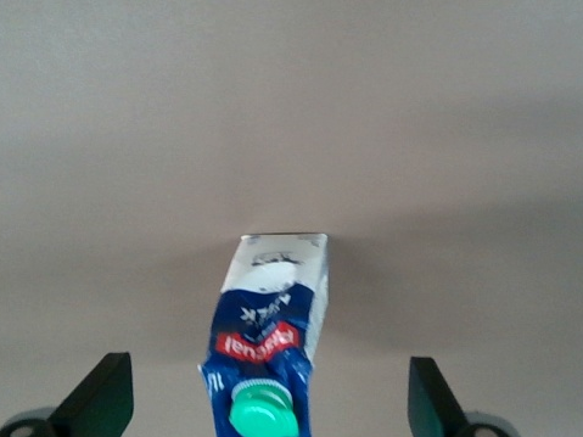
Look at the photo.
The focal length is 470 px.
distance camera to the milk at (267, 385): 24.5 cm.
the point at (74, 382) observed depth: 49.4 cm.
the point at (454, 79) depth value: 36.1 cm.
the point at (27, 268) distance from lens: 45.5 cm.
